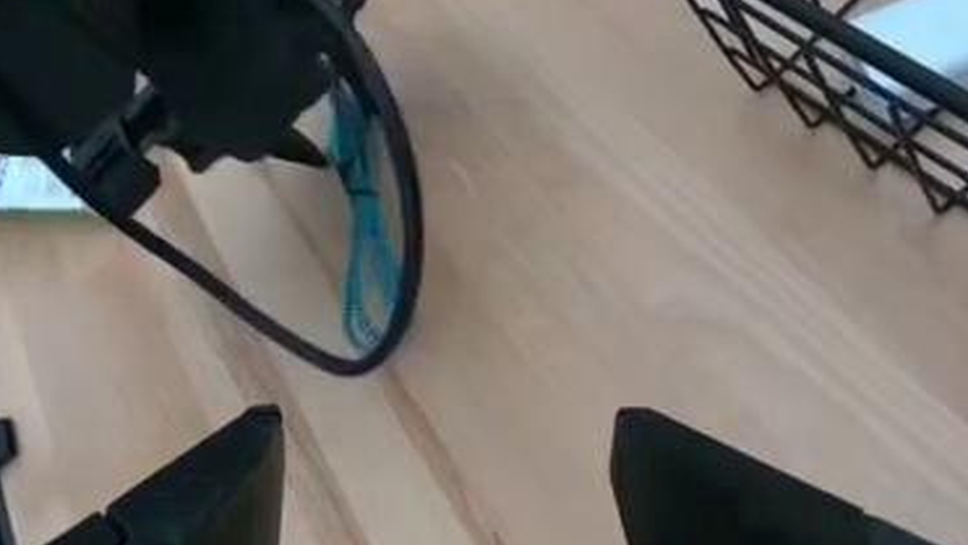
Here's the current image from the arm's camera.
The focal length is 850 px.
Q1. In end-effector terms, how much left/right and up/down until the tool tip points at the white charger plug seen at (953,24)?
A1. right 6.6 inches, up 1.7 inches

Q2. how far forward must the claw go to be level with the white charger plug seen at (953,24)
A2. 6.9 inches

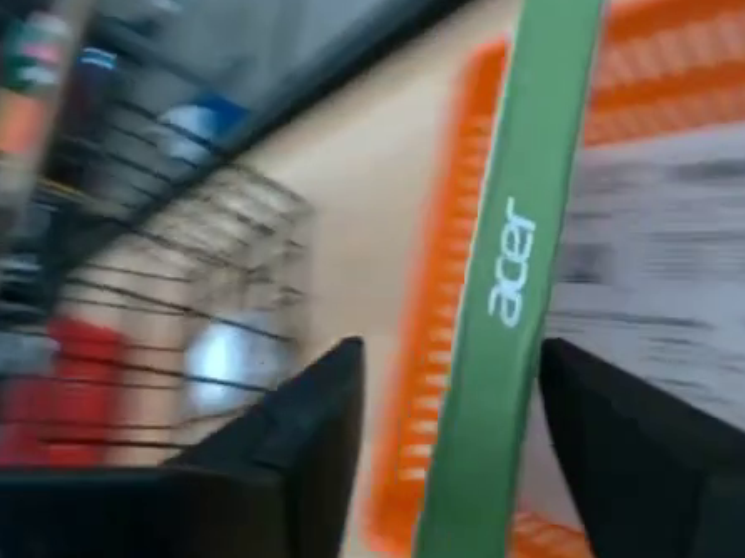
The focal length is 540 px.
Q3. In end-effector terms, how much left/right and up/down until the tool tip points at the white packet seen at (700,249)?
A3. right 2.8 inches, up 0.3 inches

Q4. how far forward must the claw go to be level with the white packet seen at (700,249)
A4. 1.8 inches

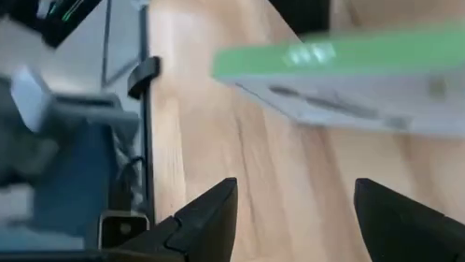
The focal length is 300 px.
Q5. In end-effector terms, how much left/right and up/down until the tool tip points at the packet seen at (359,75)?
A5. right 0.9 inches, up 1.5 inches

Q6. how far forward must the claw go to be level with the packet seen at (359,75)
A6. 0.7 inches

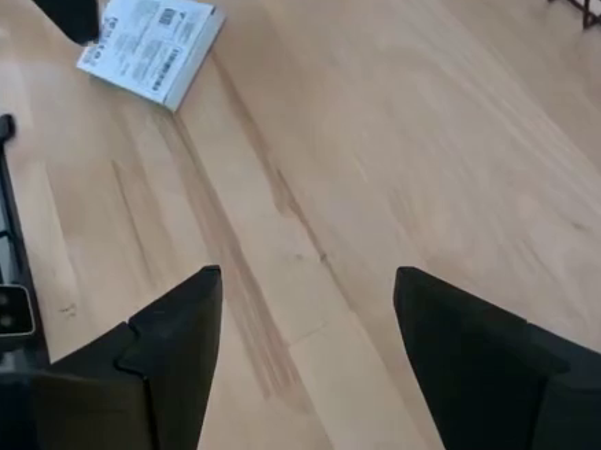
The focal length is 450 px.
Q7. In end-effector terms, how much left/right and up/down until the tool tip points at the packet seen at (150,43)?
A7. left 4.1 inches, up 2.2 inches

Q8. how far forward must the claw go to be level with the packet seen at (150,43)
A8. 11.2 inches

